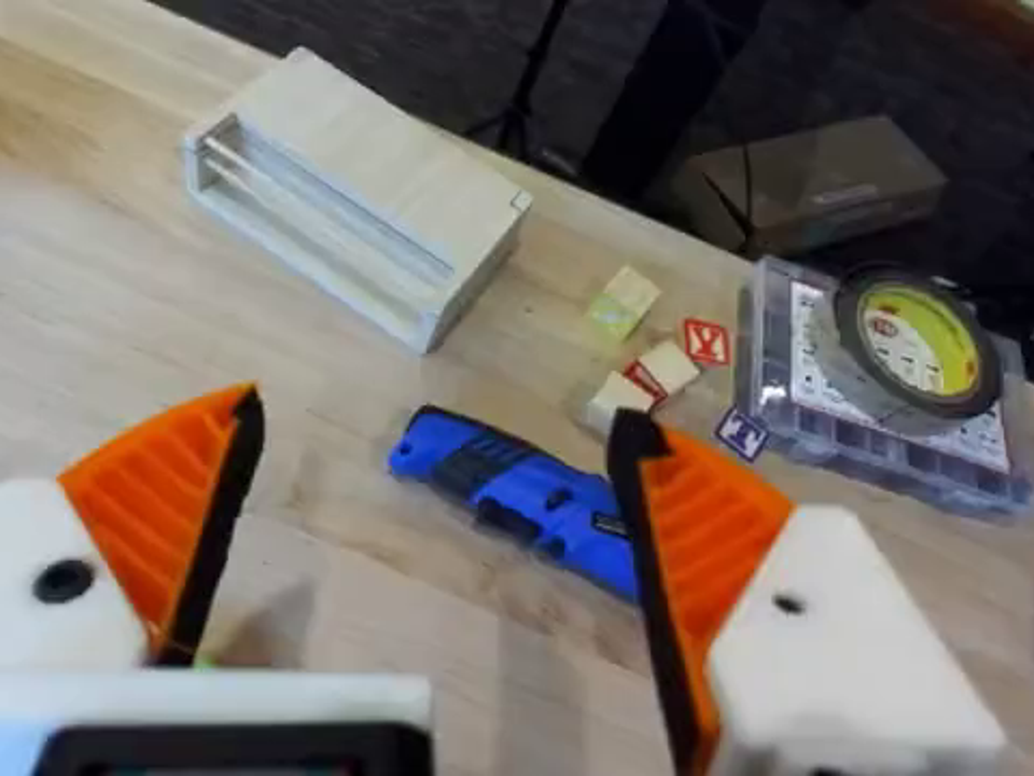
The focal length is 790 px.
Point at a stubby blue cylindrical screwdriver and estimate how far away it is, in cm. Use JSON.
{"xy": [507, 501], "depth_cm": 40.9}
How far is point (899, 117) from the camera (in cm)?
221.3
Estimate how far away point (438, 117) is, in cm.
184.8
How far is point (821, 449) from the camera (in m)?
0.48
